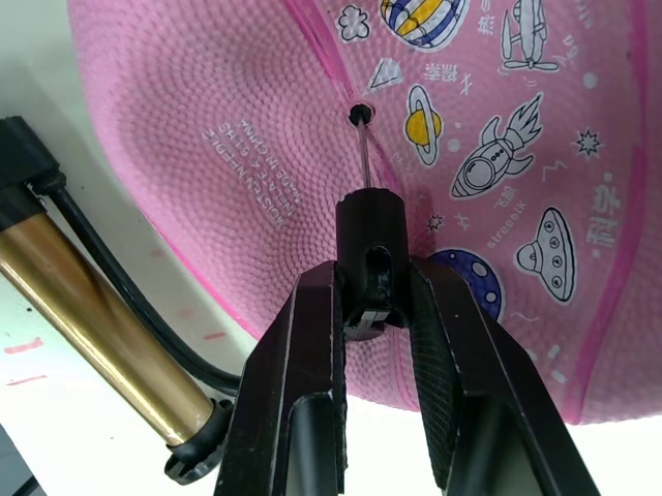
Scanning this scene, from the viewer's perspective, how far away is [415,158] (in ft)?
0.324

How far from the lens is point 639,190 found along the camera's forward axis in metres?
0.067

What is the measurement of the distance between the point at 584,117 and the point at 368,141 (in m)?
0.047

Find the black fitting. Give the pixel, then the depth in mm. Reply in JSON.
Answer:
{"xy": [367, 259], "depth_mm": 91}

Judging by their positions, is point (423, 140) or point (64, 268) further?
point (64, 268)

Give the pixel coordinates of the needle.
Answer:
[363, 149]

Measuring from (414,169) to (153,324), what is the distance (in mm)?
154

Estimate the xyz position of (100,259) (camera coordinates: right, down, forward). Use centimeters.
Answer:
(-10.6, 0.7, 18.7)

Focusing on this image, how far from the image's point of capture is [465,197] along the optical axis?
93 mm

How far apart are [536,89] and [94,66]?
0.091 meters

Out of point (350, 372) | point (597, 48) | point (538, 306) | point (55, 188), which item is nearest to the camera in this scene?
point (597, 48)

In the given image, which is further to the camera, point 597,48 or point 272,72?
point 272,72

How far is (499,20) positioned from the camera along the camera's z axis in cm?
7.7

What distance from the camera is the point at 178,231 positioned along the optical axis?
10.4 cm

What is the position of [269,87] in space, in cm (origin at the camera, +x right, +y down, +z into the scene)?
(-1.4, -3.7, 9.4)

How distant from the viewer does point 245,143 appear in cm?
10.0

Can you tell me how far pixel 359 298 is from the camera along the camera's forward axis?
8.9 cm

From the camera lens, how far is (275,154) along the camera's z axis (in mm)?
103
